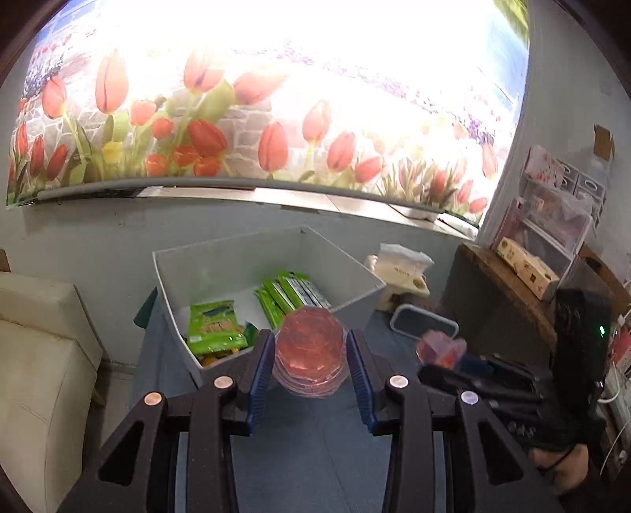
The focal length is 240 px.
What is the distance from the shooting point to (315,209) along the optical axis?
54.2 cm

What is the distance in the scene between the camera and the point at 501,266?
2.076 feet

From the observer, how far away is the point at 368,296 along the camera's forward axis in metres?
0.328

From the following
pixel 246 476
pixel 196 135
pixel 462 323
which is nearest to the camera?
pixel 246 476

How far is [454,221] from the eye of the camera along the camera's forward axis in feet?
2.472

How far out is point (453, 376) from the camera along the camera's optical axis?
0.145 metres

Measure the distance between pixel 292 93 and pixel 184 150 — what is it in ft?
0.746

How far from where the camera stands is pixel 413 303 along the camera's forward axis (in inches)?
16.64

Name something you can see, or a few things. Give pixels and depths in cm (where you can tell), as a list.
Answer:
- red jelly cup (310, 349): 11.5 cm
- cream sofa (36, 355)
- grey storage box (355, 268): 39.7 cm
- dark wooden cabinet (509, 300)

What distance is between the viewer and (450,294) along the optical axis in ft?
2.828

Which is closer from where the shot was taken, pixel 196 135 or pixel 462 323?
pixel 196 135

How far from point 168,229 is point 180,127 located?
9.20 inches

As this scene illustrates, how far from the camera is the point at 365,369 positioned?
86 millimetres

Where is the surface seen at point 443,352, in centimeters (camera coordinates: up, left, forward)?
(-6.4, -10.7, 16.9)

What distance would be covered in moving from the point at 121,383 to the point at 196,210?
0.814 m

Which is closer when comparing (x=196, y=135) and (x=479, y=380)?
(x=479, y=380)

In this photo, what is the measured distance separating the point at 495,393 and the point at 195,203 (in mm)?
562

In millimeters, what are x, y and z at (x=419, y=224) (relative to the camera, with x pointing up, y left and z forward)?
(145, -319, 665)
